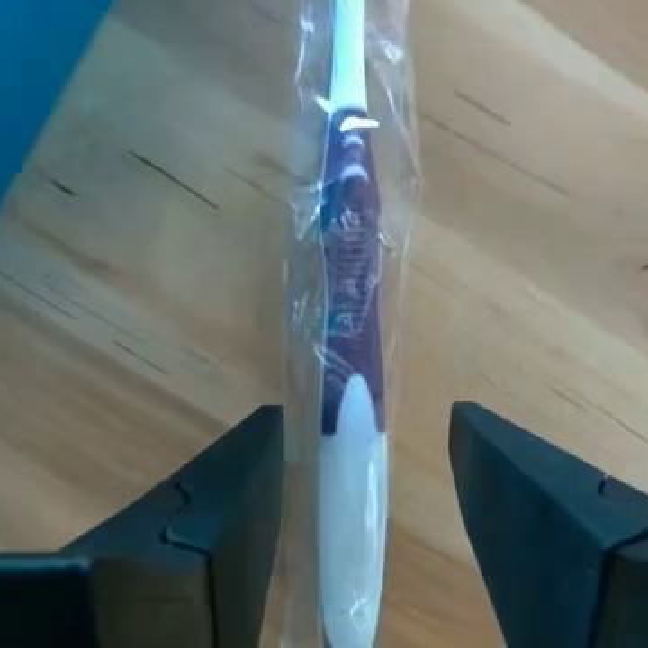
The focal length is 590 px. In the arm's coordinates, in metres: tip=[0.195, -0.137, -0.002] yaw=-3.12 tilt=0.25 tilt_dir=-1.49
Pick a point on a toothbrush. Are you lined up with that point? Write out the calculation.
Toothbrush: at (351, 468)
Where the gripper would land: (374, 410)
Gap right in the image ≈ -0.004 m
Gap up in the image ≈ -0.012 m
Image right, in the arm's axes = (cos(yaw), sin(yaw)) = (cos(-3.12), sin(-3.12)) = (-1.000, -0.022)
Image up, in the arm's axes = (-sin(yaw), cos(yaw)) = (0.022, -1.000)
Move = gap right · image right + gap up · image up = -0.004 · (-1.000, -0.022) + (-0.012) · (0.022, -1.000) = (0.004, 0.012) m
New position = tip + move = (0.195, -0.137) + (0.004, 0.012) = (0.199, -0.125) m
Distance to move = √(0.004² + 0.012²) = 0.013 m
Lined up (within 0.02 m)? 0.013 < 0.02, so yes
